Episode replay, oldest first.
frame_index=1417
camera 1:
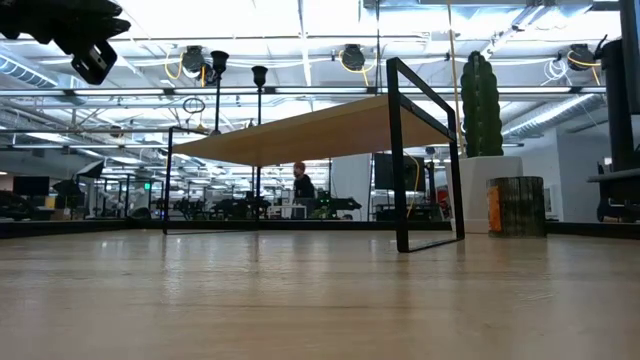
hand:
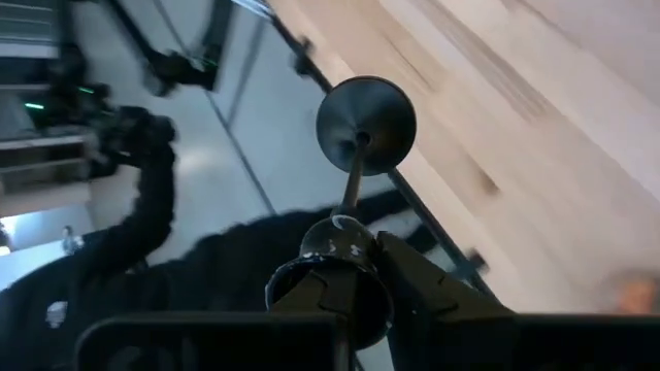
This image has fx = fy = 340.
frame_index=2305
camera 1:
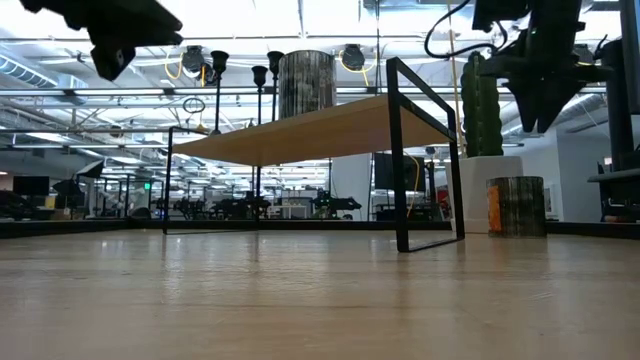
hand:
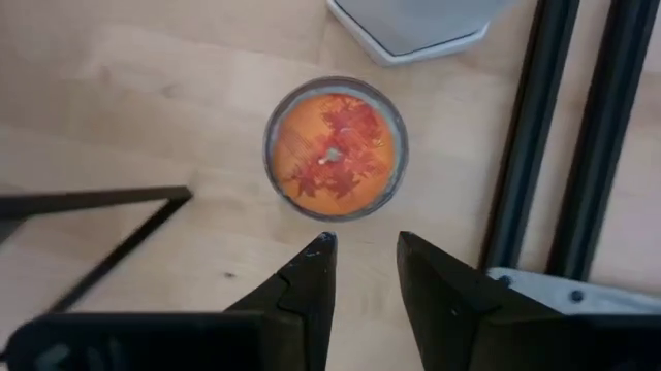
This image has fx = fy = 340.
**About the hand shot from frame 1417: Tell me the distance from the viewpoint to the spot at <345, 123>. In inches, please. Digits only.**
6.0

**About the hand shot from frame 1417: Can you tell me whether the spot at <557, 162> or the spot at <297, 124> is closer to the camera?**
spot at <557, 162>

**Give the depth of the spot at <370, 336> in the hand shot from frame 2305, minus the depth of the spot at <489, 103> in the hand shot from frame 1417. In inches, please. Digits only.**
-3.6

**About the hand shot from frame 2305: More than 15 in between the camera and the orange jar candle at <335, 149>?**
no

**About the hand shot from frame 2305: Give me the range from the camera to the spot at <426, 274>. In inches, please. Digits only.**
3.1

